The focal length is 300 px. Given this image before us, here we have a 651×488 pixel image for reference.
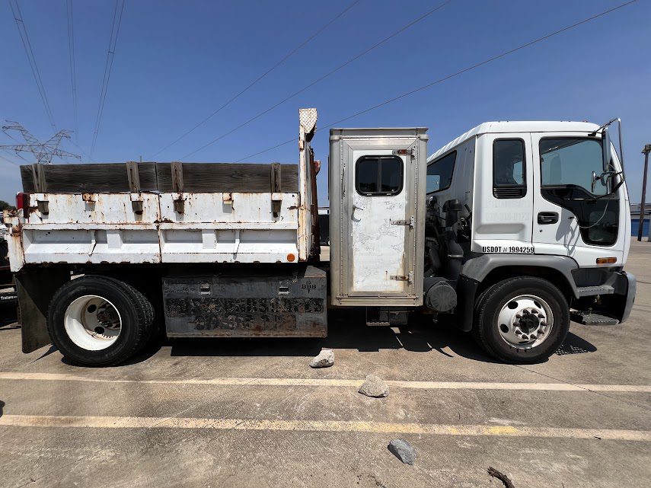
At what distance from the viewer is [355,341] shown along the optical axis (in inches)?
163

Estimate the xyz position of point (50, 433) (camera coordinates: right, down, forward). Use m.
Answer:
(-2.21, 1.53, 2.44)

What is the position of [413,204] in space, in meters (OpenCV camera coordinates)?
(0.99, -0.45, 3.41)

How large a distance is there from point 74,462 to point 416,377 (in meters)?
2.94

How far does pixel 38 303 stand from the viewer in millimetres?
3594

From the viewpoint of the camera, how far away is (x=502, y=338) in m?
3.49

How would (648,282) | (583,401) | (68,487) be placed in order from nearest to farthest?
1. (68,487)
2. (583,401)
3. (648,282)

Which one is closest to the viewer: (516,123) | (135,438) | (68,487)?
(68,487)

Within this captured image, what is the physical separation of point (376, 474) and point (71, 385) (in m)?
3.19

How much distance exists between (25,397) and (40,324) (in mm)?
1000

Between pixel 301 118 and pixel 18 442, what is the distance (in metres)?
3.74

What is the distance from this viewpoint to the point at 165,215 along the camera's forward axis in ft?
10.8

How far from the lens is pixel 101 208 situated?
3.29 meters

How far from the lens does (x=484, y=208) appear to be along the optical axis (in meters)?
3.45

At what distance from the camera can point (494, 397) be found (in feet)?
9.39

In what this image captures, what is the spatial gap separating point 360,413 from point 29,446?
2.56m

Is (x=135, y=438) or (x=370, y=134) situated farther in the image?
(x=370, y=134)

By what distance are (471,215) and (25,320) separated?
208 inches

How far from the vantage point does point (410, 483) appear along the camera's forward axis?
6.33 feet

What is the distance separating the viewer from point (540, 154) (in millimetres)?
3428

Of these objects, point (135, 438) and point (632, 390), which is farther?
point (632, 390)

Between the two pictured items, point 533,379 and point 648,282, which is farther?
point 648,282

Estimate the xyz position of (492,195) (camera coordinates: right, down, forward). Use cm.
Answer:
(189, -55, 344)
